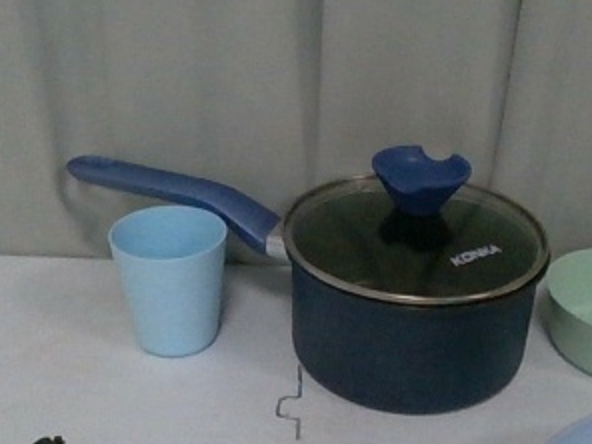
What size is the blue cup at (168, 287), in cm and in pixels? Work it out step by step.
Actual span ≈ 10.2 cm
Edge pixels: (168, 207), (168, 355)
Apparent span = 355 - 207 = 148 px
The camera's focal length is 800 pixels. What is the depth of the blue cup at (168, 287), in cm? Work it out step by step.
Depth = focal length × actual span / apparent span = 800 × 10.2 / 148 = 55.1 cm
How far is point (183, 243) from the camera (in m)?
0.56
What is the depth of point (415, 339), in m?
0.47
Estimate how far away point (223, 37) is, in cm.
53.2
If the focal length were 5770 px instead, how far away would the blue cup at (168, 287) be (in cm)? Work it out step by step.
Depth = focal length × actual span / apparent span = 5770 × 10.2 / 148 = 397.7 cm
